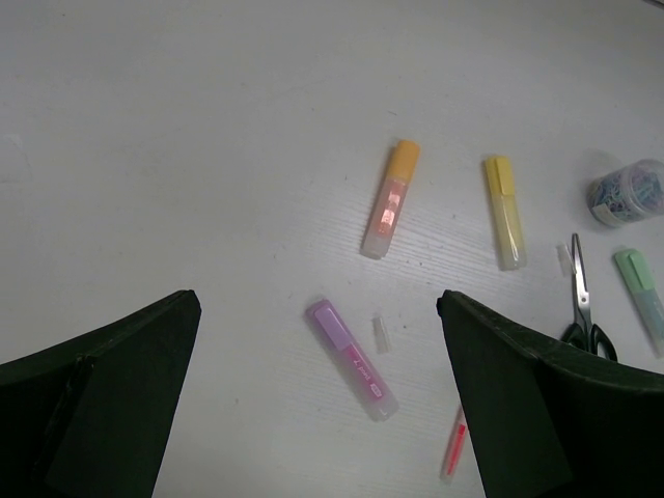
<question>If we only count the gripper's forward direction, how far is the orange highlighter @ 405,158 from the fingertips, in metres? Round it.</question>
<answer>Roughly 0.24 metres</answer>
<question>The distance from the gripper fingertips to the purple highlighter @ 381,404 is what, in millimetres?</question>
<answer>Roughly 237 millimetres</answer>
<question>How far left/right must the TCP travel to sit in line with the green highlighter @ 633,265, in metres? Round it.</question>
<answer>Right: 0.32 metres</answer>
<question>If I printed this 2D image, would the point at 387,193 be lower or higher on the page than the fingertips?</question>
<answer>Higher</answer>
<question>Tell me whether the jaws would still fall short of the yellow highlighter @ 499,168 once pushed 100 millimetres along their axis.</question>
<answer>Yes</answer>
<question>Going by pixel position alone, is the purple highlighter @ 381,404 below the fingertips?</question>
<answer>Yes</answer>
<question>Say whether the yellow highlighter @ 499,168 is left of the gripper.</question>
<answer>No</answer>
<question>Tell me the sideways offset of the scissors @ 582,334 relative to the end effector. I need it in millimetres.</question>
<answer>Right: 256 millimetres</answer>
